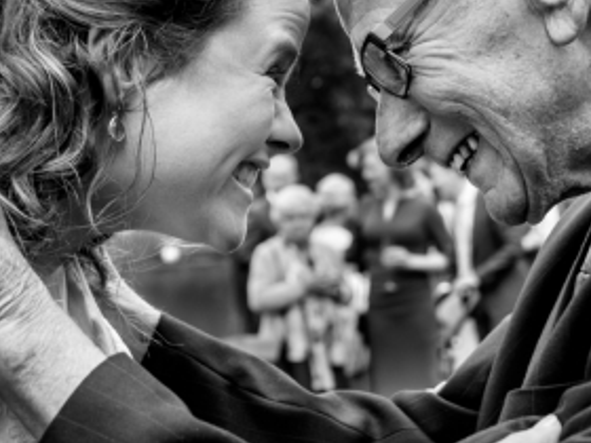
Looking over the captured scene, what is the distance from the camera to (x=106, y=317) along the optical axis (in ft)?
9.24

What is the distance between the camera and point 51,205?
2.39 metres

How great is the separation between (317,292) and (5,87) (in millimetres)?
7633

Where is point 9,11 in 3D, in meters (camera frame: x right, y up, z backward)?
(-0.61, 0.45, -2.42)

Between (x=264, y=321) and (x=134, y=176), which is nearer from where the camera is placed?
(x=134, y=176)

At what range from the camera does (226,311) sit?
11.3 meters

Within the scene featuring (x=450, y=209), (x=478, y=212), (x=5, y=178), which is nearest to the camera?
(x=5, y=178)

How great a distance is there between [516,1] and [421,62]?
241mm

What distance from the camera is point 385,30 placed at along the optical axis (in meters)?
2.60

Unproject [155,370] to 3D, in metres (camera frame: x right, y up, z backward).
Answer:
(-0.34, -0.36, -2.83)

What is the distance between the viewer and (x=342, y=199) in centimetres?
1101

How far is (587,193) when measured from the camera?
2753 mm

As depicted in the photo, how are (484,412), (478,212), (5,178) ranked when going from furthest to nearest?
1. (478,212)
2. (484,412)
3. (5,178)

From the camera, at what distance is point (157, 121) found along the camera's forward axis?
2425mm

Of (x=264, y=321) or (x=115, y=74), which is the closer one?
(x=115, y=74)

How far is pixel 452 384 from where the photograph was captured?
303 centimetres

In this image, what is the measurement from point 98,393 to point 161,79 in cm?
71

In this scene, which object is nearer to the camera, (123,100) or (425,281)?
(123,100)

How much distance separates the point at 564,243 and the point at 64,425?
4.53 feet

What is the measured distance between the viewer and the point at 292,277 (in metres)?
9.88

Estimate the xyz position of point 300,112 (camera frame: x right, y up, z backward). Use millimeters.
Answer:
(55, 1193, -12767)

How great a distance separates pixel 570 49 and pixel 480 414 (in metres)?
0.88

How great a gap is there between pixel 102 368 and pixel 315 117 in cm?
1254
